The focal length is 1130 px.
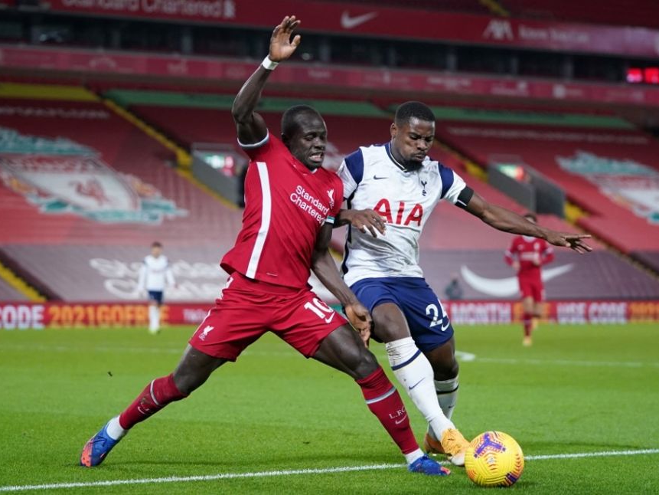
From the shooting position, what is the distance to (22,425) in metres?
9.80

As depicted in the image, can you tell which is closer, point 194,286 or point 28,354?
point 28,354

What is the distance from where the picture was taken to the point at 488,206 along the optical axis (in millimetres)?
8162

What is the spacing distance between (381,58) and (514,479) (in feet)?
117

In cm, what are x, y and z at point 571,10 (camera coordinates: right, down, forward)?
(919, -900, 4305)

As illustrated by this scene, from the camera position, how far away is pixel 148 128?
3857 centimetres

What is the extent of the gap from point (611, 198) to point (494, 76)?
20.6 feet

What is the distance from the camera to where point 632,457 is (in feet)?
26.8

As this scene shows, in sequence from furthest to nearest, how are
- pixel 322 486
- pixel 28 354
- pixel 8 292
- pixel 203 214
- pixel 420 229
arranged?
pixel 203 214
pixel 8 292
pixel 28 354
pixel 420 229
pixel 322 486

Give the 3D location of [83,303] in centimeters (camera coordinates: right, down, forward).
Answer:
(-606, 137, 2796)

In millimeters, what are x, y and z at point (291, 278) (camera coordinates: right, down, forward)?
(-246, 199, 7293)

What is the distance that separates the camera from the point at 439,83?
40.9 metres

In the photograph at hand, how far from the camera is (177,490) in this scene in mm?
6638

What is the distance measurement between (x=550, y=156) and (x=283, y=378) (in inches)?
1173

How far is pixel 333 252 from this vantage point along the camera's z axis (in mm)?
34406

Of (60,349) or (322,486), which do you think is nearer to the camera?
(322,486)

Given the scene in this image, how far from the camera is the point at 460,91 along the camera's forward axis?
41.5m

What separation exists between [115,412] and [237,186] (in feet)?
85.6

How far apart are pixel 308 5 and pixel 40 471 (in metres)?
32.2

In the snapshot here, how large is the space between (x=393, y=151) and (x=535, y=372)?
8.65 metres

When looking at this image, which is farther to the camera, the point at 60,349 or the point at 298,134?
the point at 60,349

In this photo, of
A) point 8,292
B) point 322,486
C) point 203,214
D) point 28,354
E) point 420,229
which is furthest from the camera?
point 203,214

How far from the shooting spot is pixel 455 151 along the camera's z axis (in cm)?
4202
